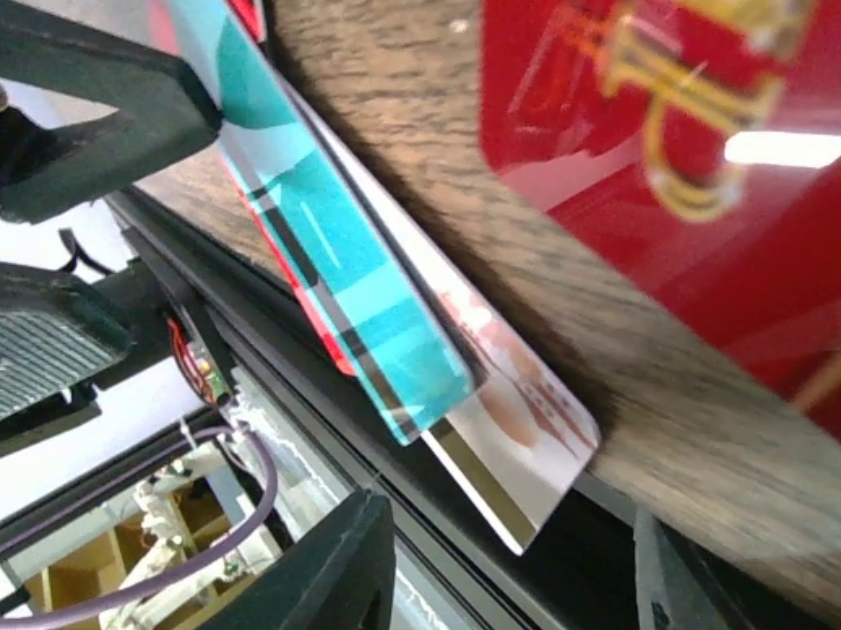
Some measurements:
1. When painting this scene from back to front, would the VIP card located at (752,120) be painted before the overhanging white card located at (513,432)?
No
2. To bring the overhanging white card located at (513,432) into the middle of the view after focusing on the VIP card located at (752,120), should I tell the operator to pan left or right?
Left
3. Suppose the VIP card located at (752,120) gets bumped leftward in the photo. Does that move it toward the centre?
Yes
